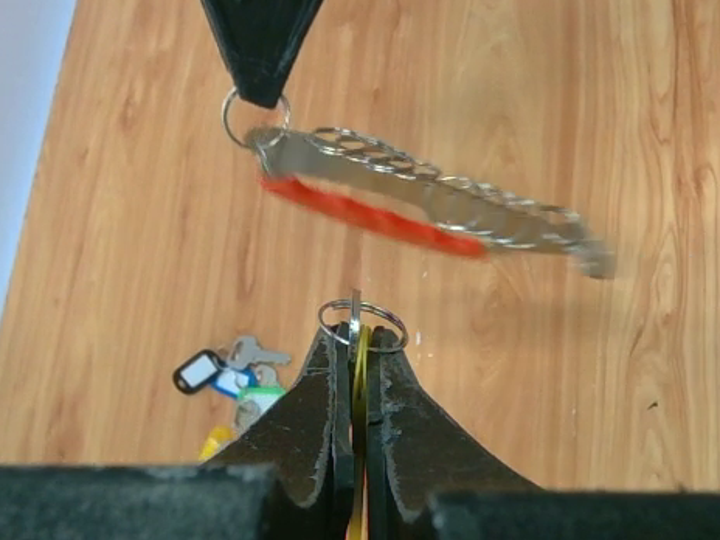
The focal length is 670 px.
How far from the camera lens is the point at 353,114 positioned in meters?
0.47

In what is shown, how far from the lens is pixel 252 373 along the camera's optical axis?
459 millimetres

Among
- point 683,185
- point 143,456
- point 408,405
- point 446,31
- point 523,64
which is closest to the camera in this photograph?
point 408,405

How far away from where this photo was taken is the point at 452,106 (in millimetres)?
424

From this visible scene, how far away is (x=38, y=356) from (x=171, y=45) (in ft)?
1.04

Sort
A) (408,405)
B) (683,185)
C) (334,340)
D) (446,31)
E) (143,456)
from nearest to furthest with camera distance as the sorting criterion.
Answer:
1. (408,405)
2. (334,340)
3. (683,185)
4. (446,31)
5. (143,456)

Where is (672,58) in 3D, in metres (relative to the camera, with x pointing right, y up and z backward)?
(0.165, 0.112, -0.350)

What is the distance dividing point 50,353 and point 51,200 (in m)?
0.17

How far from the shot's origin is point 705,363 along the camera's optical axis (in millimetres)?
305

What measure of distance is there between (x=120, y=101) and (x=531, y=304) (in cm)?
48.1

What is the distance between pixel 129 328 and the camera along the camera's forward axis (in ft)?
1.83

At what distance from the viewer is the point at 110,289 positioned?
1.920ft

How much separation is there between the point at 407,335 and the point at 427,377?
0.03 m

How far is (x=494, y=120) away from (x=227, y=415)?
0.27m

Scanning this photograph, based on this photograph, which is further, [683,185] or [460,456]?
[683,185]

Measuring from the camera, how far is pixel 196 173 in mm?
558

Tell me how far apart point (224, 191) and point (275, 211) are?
0.06m

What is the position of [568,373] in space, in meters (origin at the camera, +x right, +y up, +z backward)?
(0.106, -0.052, -0.339)

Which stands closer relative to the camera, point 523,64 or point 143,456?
point 523,64

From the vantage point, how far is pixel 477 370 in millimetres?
369

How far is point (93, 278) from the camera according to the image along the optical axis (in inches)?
23.90

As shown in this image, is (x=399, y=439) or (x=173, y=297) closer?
(x=399, y=439)

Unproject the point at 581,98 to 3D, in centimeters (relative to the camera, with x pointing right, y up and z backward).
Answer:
(12.4, 9.6, -37.4)
